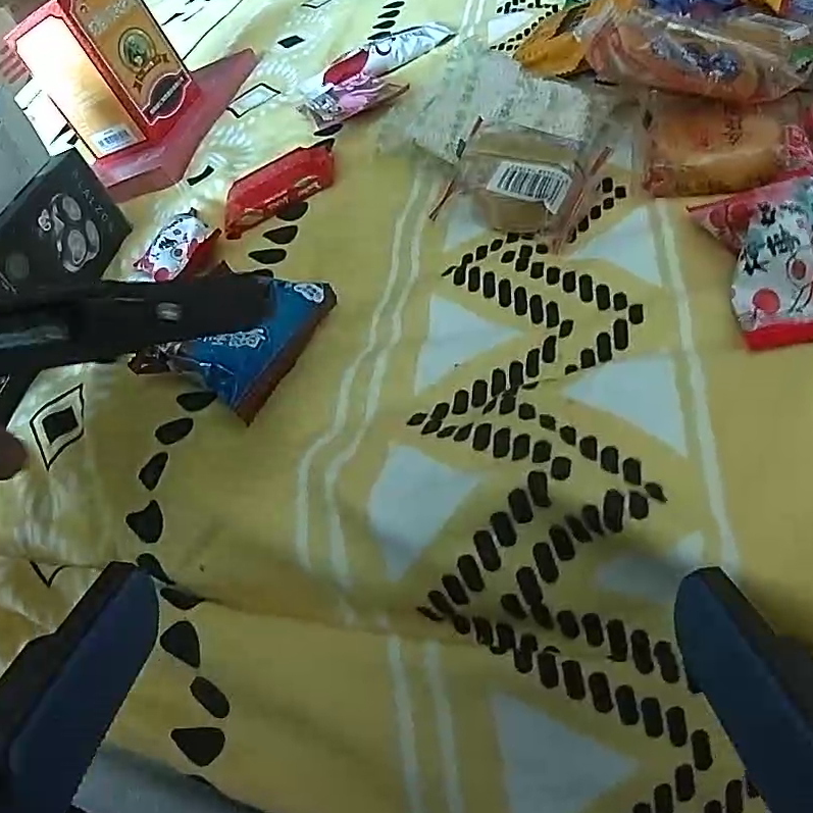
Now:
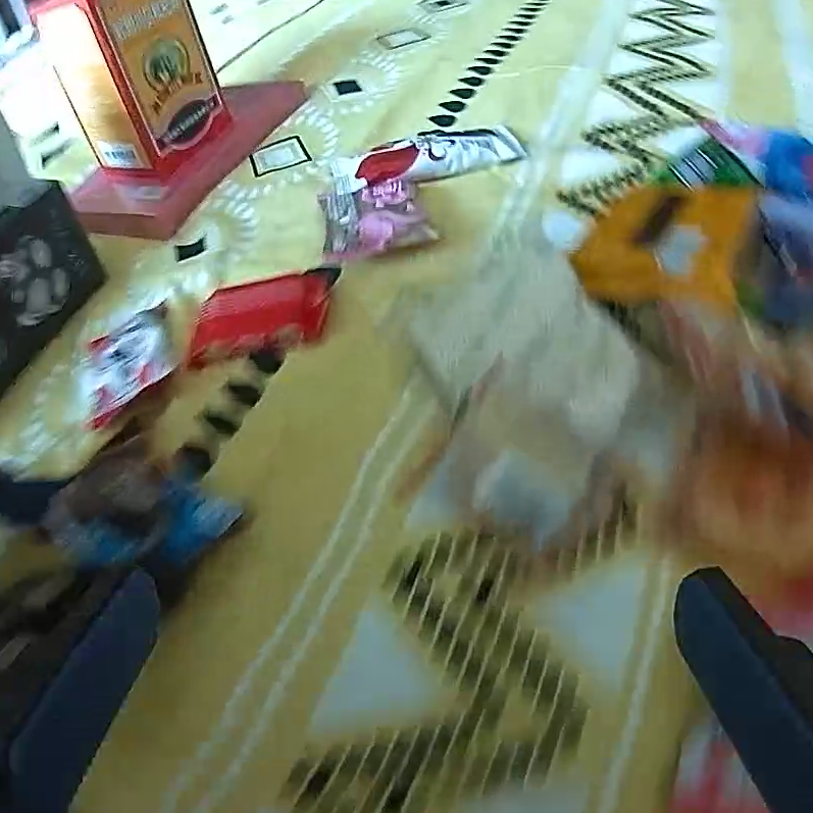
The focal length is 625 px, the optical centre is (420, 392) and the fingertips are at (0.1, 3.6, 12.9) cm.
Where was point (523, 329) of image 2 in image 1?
[490, 100]
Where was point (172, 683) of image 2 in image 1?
[280, 421]
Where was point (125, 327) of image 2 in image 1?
[163, 231]
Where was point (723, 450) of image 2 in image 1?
[668, 111]
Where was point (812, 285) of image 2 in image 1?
[698, 12]
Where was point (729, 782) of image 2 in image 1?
[783, 300]
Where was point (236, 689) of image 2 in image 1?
[342, 392]
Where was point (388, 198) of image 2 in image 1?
[355, 83]
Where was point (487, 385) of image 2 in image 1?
[475, 131]
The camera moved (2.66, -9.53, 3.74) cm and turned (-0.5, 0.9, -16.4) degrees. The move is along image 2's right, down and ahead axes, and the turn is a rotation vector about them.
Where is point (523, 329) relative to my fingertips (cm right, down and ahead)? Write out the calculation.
Match in image 1: (490, 100)
Lens distortion: too large to triangulate
Estimated depth ≈ 21.5 cm
Right of the camera = (x - centre x) × depth / focal length = (523 - 420) × 21.5 / 625 = 3.5 cm
Down from the camera = (y - centre y) × depth / focal length = (329 - 392) × 21.5 / 625 = -2.2 cm
Offset = (right, down, depth) - fingertips = (3.5, -2.2, 21.5) - (0.1, 3.6, 12.9) = (3.4, -5.8, 8.6) cm
Would closing now pinch that exact spot? no
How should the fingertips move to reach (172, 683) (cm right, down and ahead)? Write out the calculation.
Match in image 1: (280, 421)
Lens distortion: too large to triangulate
Estimated depth ≈ 16.3 cm
Right of the camera ≈ -7.5 cm
Down from the camera ≈ 8.8 cm
Offset = (right, down, depth) - fingertips = (-7.5, 8.8, 16.3) - (0.1, 3.6, 12.9) = (-7.6, 5.2, 3.4) cm
Would closing now pinch that exact spot? no
